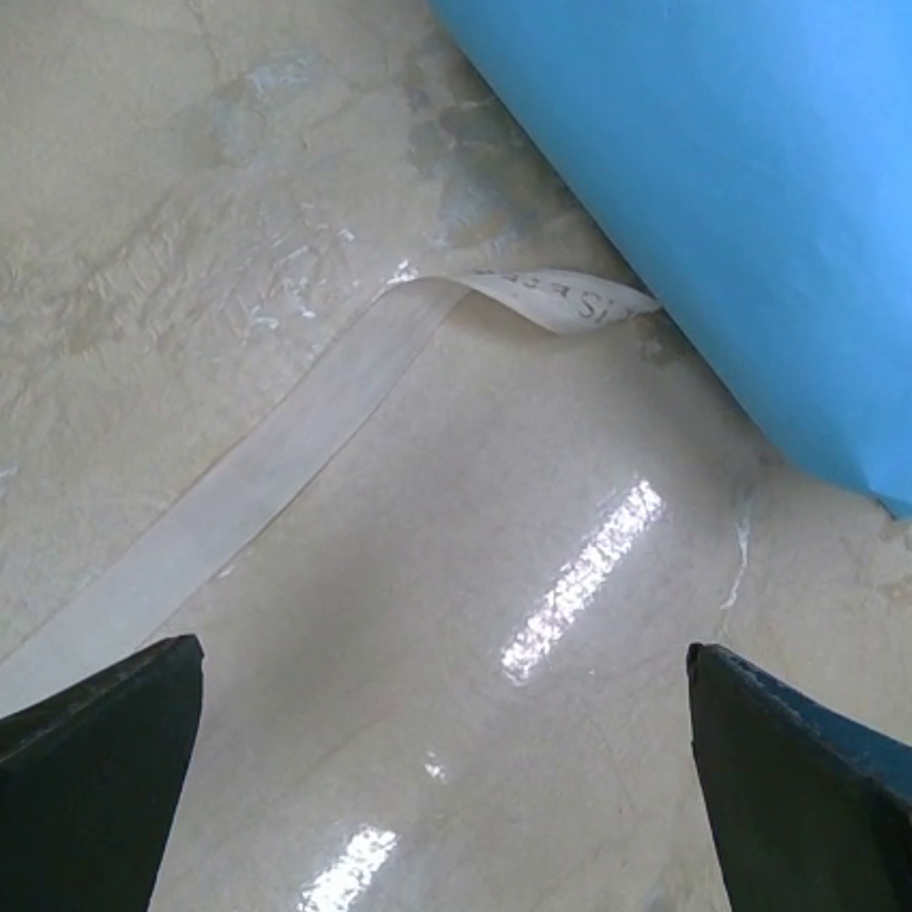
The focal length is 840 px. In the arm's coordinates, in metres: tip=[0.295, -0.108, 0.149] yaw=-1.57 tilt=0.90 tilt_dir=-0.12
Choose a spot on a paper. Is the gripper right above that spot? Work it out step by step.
Paper: pixel (790, 166)
Spot straight below the gripper: (393, 612)
Offset right in the image ≈ 0.093 m
Offset up in the image ≈ 0.119 m
Image right, in the arm's axes = (cos(yaw), sin(yaw)) = (cos(-1.57), sin(-1.57)) = (0.001, -1.000)
Image up, in the arm's axes = (-sin(yaw), cos(yaw)) = (1.000, 0.001)
Move = offset right · image right + offset up · image up = 0.093 · (0.001, -1.000) + 0.119 · (1.000, 0.001) = (0.119, -0.093) m
Target = tip + move = (0.295, -0.108) + (0.119, -0.093) = (0.414, -0.201) m
Length of the move = √(0.119² + (-0.093)²) = 0.151 m
Lined up (within 0.02 m)? 0.151 ≥ 0.02, so no
